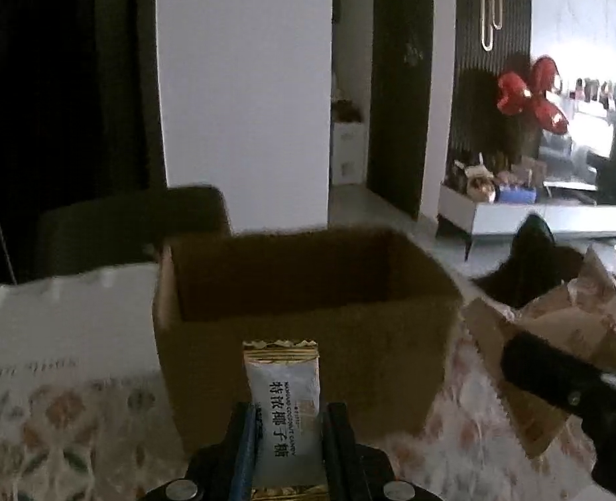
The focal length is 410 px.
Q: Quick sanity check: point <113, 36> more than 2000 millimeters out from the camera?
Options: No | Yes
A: No
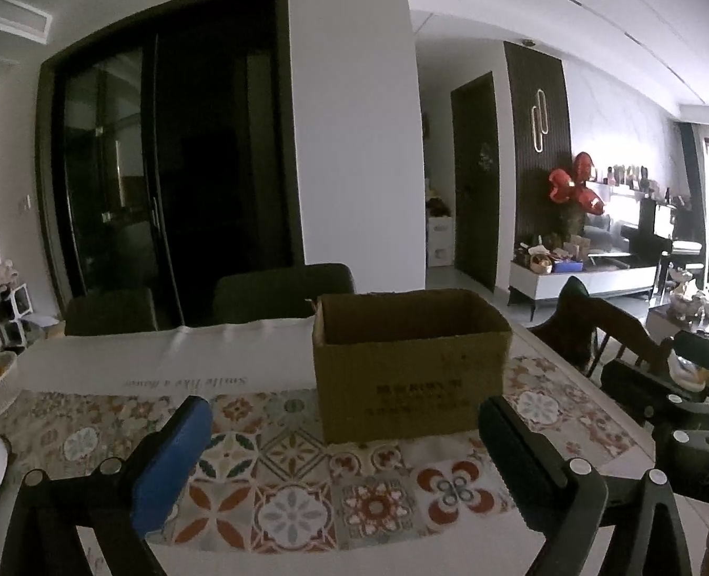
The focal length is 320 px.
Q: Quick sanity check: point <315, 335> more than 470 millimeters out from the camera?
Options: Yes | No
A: No
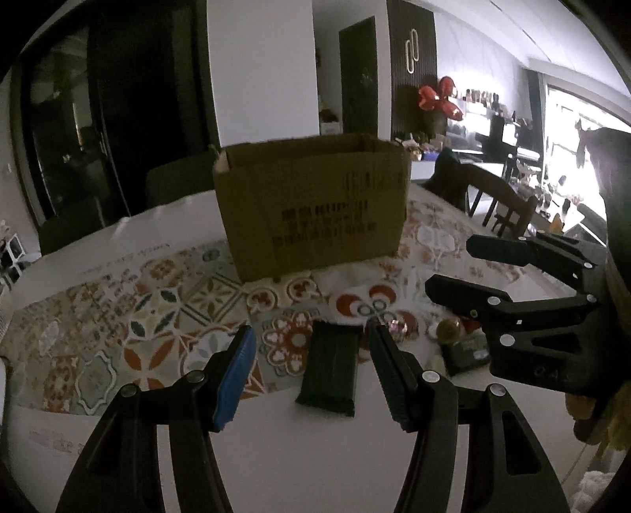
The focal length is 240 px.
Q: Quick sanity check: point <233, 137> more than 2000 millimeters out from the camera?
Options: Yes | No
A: No
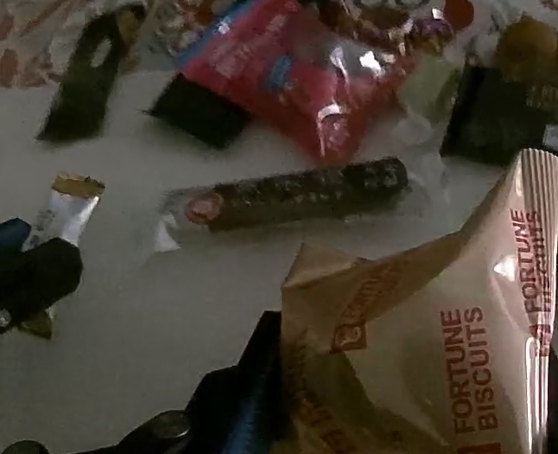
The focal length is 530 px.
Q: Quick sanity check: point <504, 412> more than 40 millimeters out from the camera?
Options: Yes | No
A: Yes
